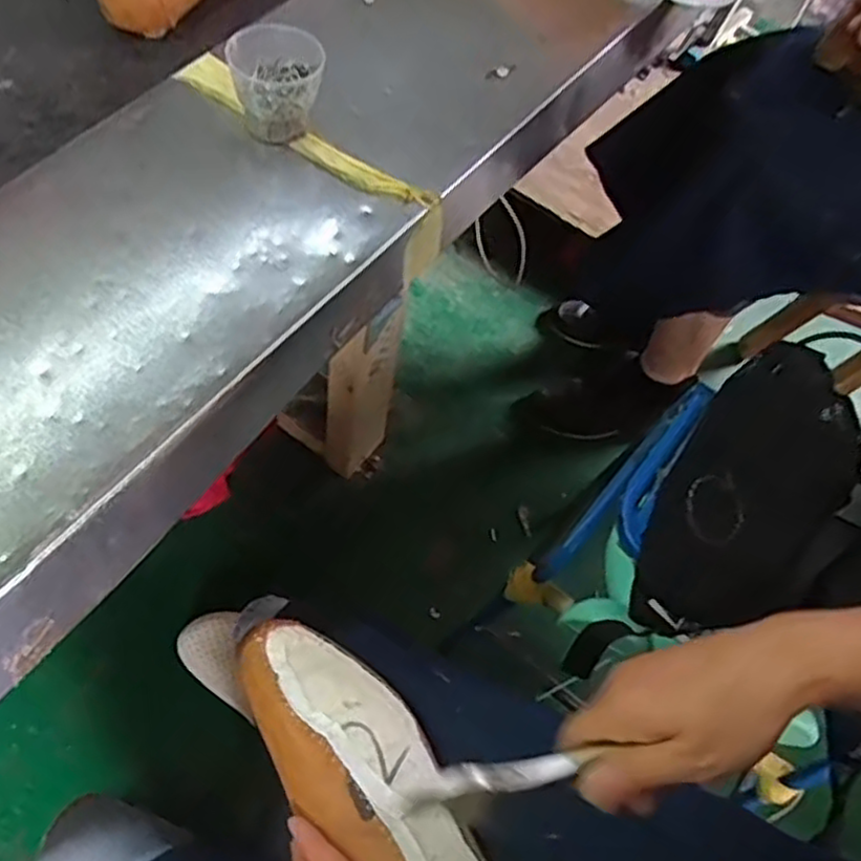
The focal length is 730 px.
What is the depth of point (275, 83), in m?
0.472
